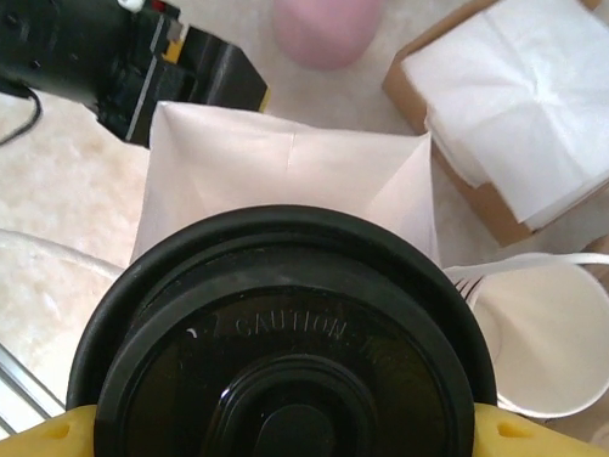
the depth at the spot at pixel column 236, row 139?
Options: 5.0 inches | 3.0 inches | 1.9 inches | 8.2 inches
8.2 inches
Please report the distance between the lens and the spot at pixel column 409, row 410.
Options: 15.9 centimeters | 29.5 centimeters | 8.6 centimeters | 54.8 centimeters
8.6 centimeters
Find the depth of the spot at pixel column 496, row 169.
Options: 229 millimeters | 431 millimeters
431 millimeters
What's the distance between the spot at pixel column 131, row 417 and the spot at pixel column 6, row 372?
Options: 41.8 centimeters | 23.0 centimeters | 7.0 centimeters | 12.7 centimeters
41.8 centimeters
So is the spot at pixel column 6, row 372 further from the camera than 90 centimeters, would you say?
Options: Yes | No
No
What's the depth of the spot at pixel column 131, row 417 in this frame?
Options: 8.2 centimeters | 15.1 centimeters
8.2 centimeters
